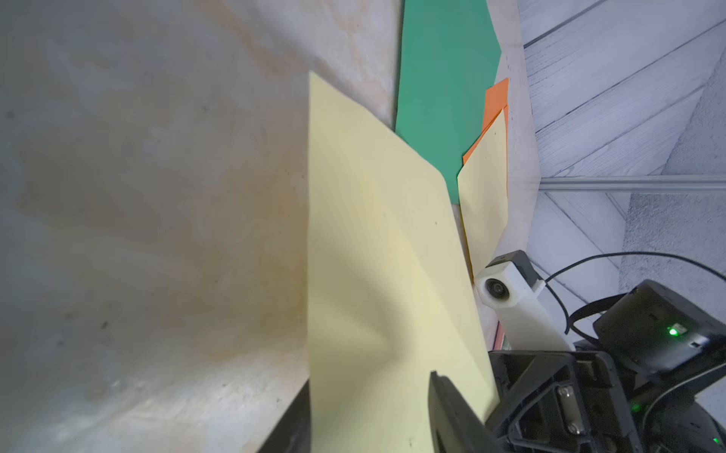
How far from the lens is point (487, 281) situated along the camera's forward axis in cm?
21.3

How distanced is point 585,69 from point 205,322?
2.203 feet

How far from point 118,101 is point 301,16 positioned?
8.6 cm

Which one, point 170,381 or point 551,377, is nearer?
point 170,381

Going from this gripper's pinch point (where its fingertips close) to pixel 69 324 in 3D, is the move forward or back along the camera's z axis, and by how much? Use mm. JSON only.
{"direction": "back", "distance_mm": 20}

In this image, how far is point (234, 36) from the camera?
0.328 ft

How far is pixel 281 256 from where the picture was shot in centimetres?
12.7

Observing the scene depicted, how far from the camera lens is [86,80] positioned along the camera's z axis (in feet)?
0.237

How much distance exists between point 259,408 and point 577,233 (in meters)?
0.859

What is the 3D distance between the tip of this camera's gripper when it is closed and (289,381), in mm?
67

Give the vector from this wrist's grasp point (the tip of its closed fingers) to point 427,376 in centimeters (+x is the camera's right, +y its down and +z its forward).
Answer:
(3.6, 3.2, 6.4)

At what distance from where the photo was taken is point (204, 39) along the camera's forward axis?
9.3cm

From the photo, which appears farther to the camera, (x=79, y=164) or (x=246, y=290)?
(x=246, y=290)

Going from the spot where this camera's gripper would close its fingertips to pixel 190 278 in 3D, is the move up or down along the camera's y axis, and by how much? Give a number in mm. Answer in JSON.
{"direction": "up", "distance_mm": 35}

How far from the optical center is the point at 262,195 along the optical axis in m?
0.116

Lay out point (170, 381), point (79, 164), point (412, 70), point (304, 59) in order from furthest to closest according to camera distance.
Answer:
1. point (412, 70)
2. point (304, 59)
3. point (170, 381)
4. point (79, 164)

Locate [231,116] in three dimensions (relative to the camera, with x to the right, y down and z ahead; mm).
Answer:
(-56, -45, 102)

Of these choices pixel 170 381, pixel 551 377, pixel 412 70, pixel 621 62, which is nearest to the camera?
pixel 170 381

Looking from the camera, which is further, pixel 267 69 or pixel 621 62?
pixel 621 62

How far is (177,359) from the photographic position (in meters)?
0.098

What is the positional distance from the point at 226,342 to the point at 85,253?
5.7cm

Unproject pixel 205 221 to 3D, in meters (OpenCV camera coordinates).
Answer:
(-0.065, -0.005, 0.100)

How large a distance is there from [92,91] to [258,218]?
0.200 ft

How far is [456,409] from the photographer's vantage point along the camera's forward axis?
7.2 cm

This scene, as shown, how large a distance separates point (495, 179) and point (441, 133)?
213 millimetres

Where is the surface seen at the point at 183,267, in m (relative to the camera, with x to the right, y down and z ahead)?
(-0.070, 0.011, 0.096)

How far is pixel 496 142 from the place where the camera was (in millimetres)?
389
